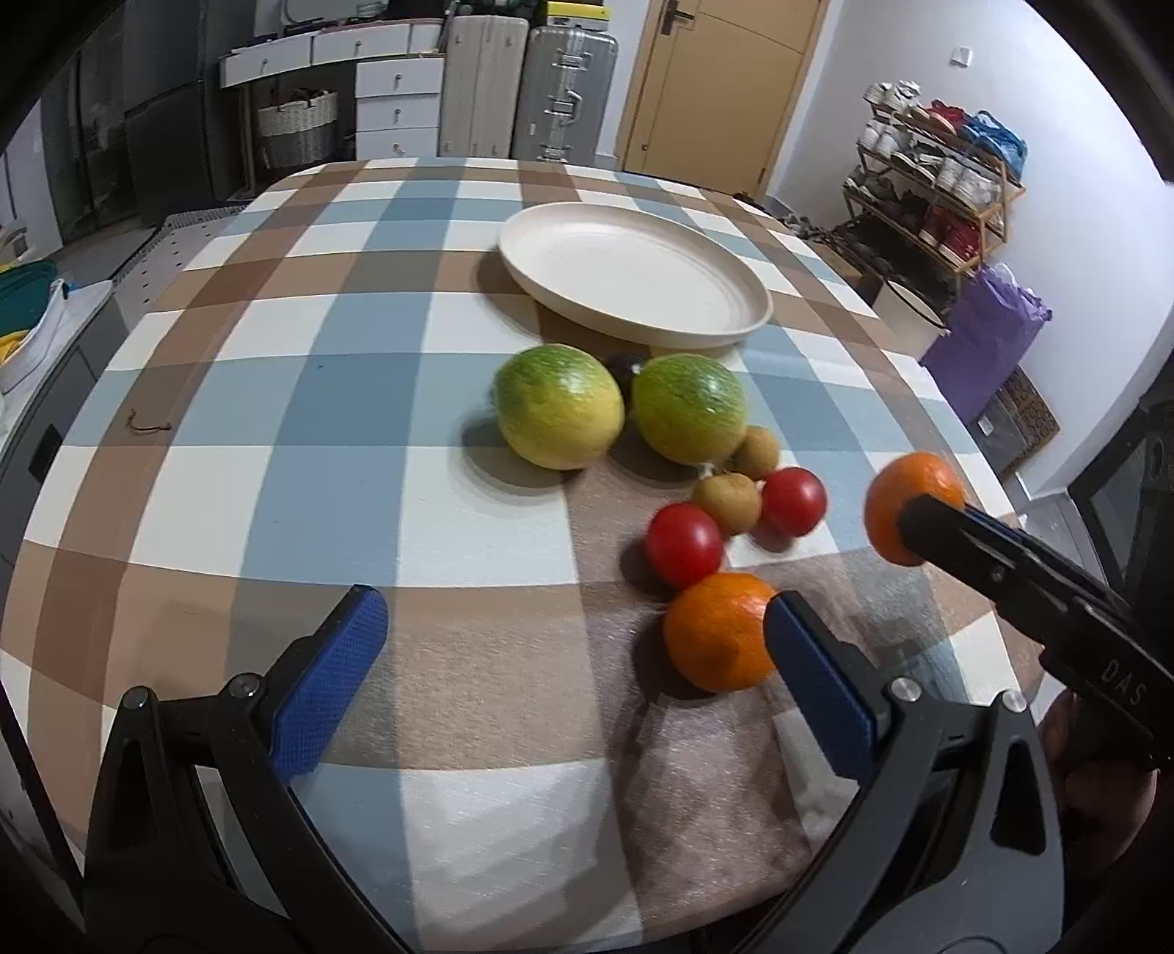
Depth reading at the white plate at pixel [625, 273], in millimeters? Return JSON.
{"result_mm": 311}

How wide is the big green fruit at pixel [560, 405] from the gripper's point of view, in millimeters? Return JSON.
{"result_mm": 46}

